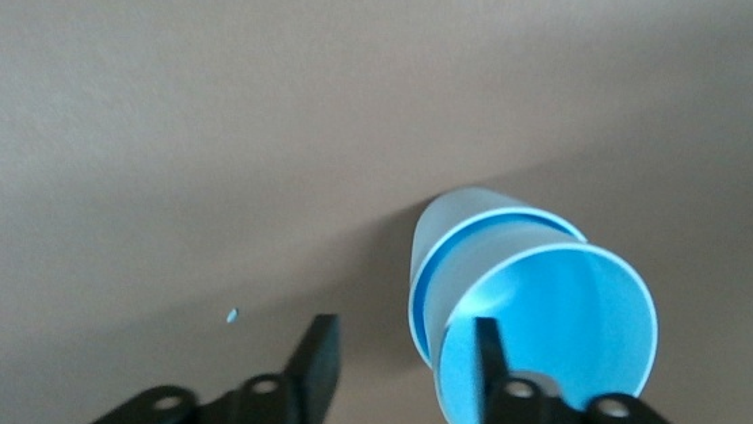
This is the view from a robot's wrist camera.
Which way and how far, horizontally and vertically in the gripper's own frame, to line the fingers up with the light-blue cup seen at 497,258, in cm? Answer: right 2.9, up 3.3
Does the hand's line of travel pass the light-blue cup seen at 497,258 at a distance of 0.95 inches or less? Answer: No.
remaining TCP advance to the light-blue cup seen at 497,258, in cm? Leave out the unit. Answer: 0.5
